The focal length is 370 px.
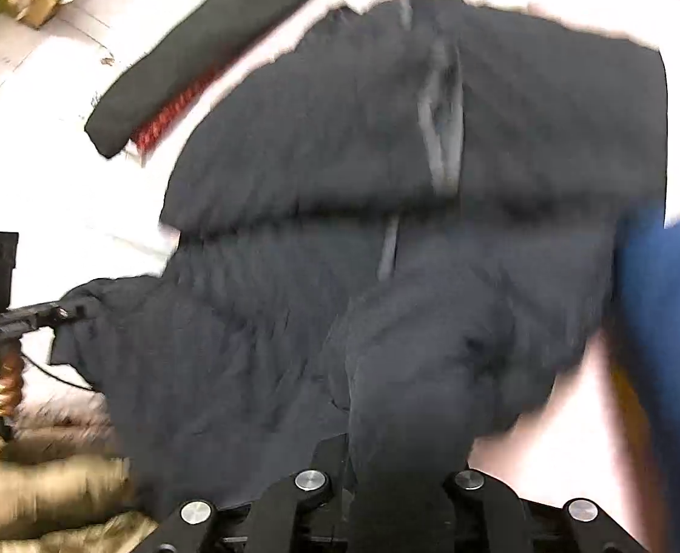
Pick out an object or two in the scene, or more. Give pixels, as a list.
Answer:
- tan quilted coat (11,525)

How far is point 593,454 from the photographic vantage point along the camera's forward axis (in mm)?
175

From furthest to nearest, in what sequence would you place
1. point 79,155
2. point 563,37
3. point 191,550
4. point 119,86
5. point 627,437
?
1. point 79,155
2. point 119,86
3. point 563,37
4. point 627,437
5. point 191,550

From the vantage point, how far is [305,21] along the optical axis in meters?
0.514

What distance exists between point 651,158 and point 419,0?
274 millimetres

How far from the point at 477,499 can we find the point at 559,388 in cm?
17.7

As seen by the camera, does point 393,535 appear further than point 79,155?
No

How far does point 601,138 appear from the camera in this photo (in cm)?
20.3

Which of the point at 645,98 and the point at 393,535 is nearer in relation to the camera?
the point at 393,535

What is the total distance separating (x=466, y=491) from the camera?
71 mm

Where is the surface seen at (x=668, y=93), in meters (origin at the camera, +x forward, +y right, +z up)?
(0.185, 0.254, 0.159)

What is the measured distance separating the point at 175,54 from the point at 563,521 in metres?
0.779

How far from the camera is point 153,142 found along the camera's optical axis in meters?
0.644

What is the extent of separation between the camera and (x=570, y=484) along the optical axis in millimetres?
176

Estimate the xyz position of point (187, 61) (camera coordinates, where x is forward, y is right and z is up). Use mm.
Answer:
(556, -284, 392)

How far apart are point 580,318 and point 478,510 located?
15.2 cm

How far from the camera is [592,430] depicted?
0.181m

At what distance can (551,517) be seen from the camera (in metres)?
0.060
